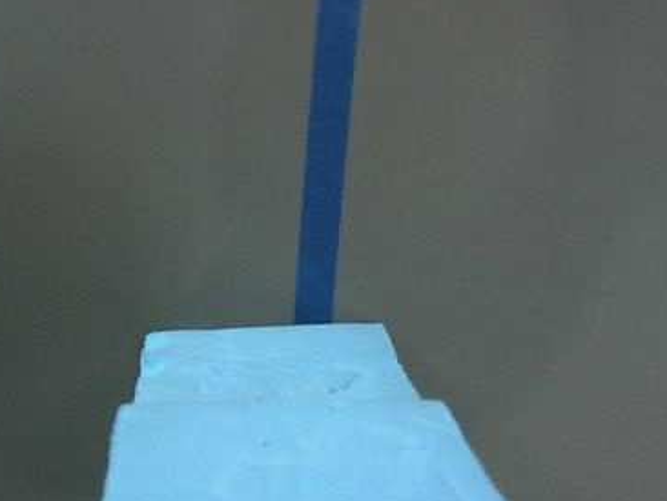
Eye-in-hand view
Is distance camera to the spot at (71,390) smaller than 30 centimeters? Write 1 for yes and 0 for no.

1

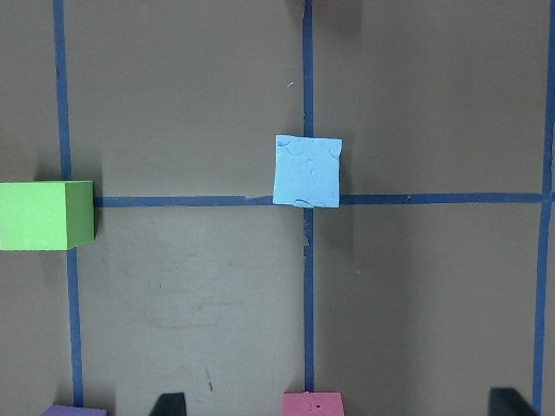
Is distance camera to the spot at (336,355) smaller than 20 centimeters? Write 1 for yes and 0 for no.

0

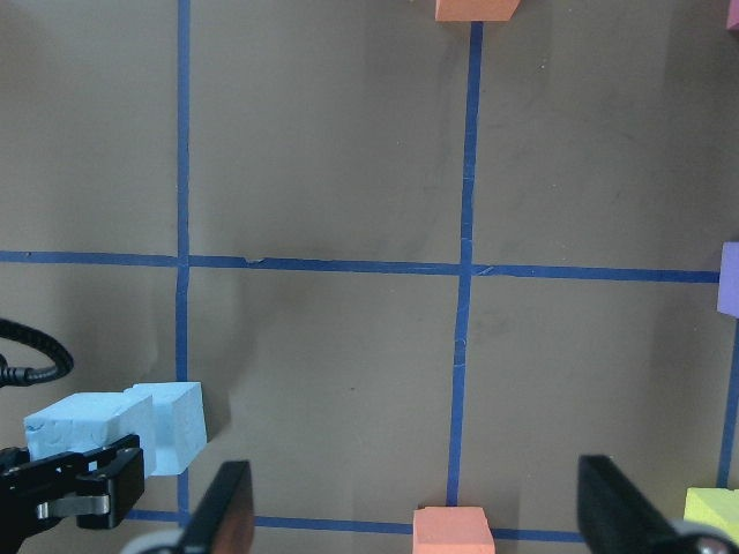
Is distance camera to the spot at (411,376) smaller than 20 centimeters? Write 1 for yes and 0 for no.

0

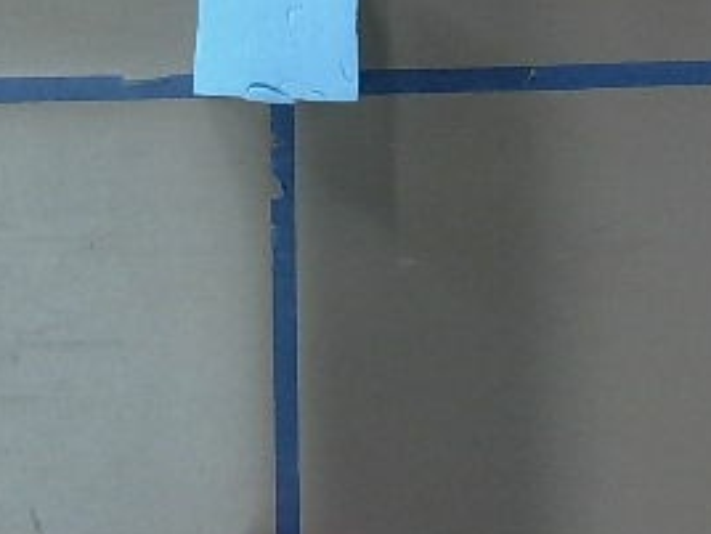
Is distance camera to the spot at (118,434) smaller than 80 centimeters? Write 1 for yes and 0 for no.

1

